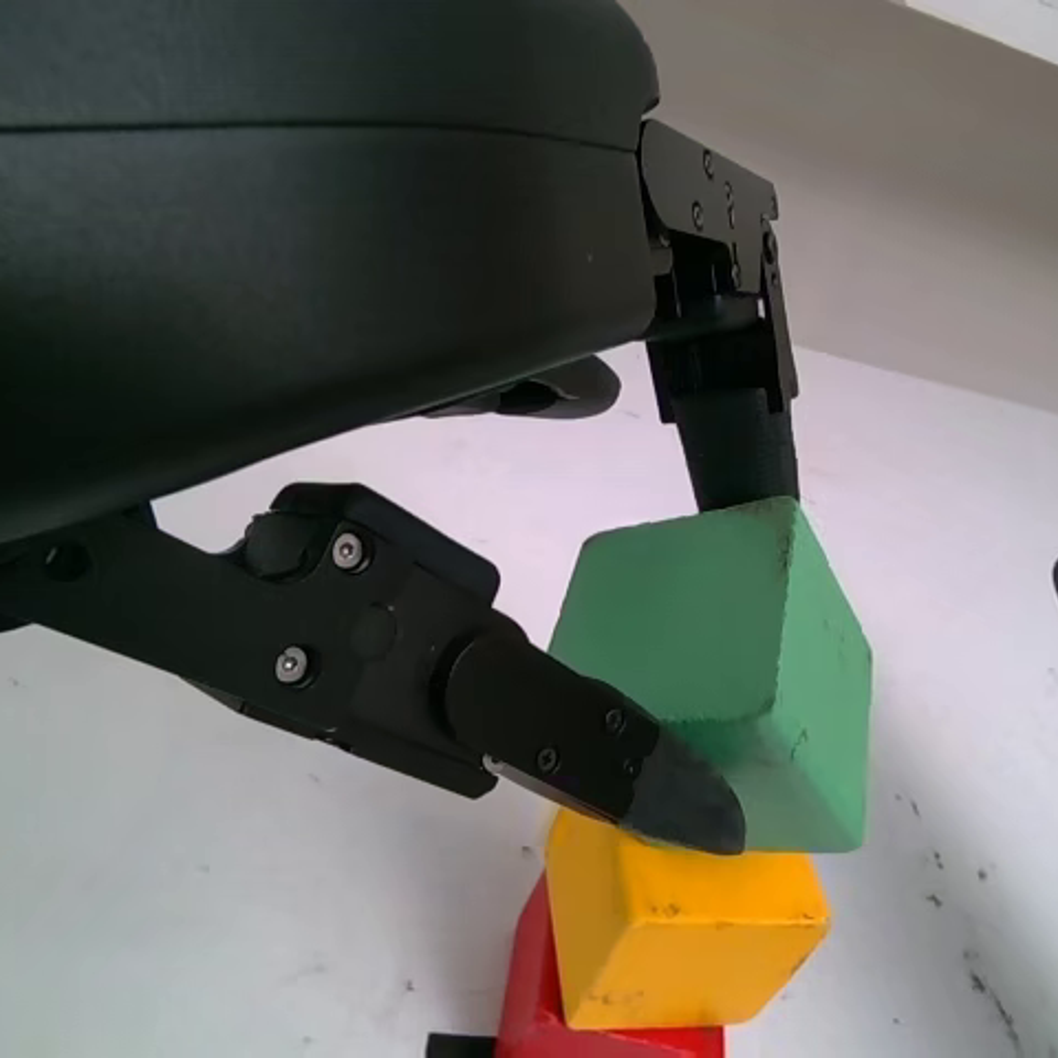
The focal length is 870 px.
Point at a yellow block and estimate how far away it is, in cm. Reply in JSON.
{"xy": [675, 937], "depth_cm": 16.7}
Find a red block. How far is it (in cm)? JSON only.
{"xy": [532, 1023], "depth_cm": 18.8}
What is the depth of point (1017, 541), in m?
0.509
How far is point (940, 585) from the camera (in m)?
0.446
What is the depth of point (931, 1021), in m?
0.266
